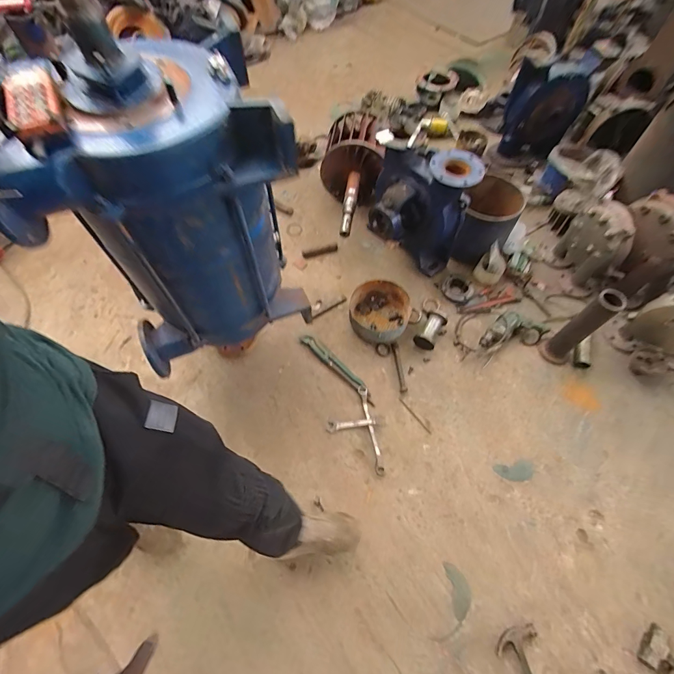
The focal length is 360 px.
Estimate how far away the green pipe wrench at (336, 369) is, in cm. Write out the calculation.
Edges: (300, 336), (372, 401)
True span across the line of sight ~ 38.2 cm
Span in the image = sqrt((372 - 300)**2 + (401 - 336)**2) = 97 px
Distance from the camera = focal length * true span / span in the image = 360 * 38.2 / 97 = 141.8 cm
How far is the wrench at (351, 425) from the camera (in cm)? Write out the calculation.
Edges: (327, 430), (380, 423)
True span across the line of sight ~ 19.7 cm
Span in the image = sqrt((380 - 327)**2 + (430 - 423)**2) = 53 px
Distance from the camera = focal length * true span / span in the image = 360 * 19.7 / 53 = 133.8 cm
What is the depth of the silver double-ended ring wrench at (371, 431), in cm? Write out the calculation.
Edges: (361, 384), (377, 475)
True span across the line of sight ~ 33.8 cm
Span in the image = sqrt((377 - 361)**2 + (475 - 384)**2) = 92 px
Distance from the camera = focal length * true span / span in the image = 360 * 33.8 / 92 = 132.3 cm
